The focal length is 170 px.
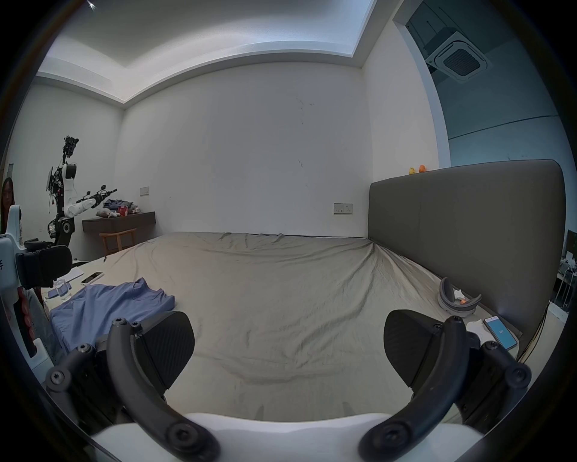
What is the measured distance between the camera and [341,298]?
52.9 centimetres

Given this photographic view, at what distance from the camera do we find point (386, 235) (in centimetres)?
111.2

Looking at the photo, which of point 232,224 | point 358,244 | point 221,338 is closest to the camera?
point 221,338

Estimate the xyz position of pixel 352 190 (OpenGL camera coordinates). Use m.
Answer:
(0.578, 0.367, -1.437)

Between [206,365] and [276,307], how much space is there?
10.80 inches

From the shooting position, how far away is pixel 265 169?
144.1cm

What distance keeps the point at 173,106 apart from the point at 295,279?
223.3cm

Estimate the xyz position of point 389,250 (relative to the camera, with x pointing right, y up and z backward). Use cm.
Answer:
(69.8, -12.9, -104.4)

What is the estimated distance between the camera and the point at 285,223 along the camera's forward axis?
1.519 m

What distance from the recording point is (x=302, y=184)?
1.453m

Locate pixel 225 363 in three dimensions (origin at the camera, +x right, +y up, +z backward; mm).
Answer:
(-130, -270, -265)

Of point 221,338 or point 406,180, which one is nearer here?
point 221,338

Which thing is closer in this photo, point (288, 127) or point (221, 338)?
point (221, 338)

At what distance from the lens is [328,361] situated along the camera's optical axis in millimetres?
282

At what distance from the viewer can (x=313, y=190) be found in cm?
145.7

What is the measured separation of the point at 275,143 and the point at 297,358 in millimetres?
1531

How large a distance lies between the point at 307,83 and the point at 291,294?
1.829 meters

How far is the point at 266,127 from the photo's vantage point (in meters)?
1.370

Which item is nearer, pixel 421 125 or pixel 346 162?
pixel 421 125

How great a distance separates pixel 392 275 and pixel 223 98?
2043 millimetres

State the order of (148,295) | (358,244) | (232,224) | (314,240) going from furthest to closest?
1. (232,224)
2. (314,240)
3. (358,244)
4. (148,295)

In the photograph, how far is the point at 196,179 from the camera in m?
1.471

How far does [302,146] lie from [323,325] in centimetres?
140.7
